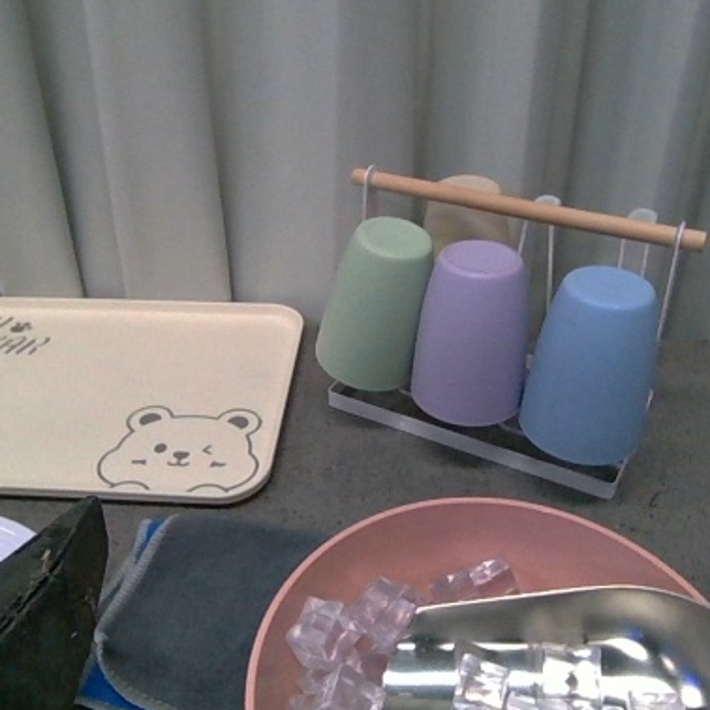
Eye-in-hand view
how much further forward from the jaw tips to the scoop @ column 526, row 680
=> 11.7 cm
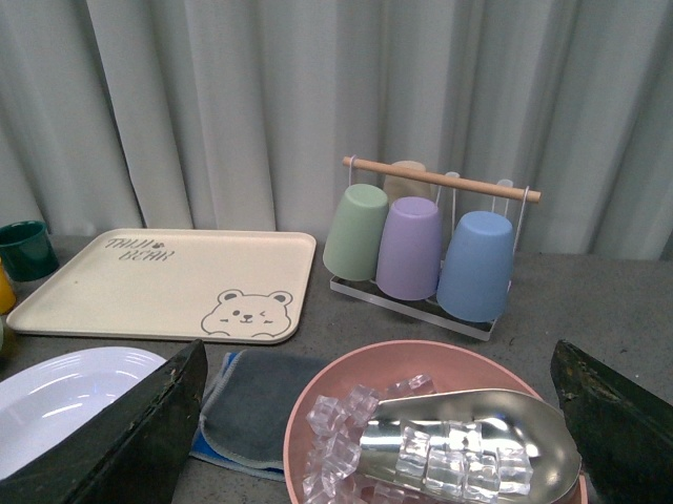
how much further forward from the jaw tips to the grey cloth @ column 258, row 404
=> 21.1 cm
